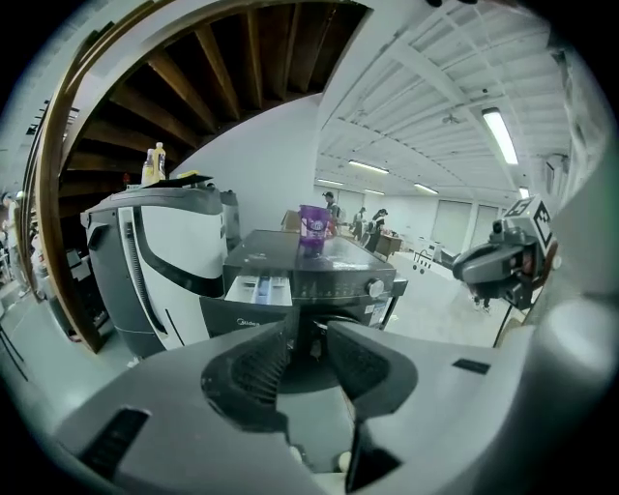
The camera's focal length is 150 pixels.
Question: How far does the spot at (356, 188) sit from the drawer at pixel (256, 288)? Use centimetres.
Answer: About 657.3 centimetres

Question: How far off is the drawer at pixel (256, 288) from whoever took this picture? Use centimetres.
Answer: About 39.9 centimetres

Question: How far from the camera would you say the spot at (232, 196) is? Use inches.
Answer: About 50.8 inches

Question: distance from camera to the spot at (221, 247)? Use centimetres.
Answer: About 72.4 centimetres

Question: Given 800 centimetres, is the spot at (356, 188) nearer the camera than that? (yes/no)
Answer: Yes

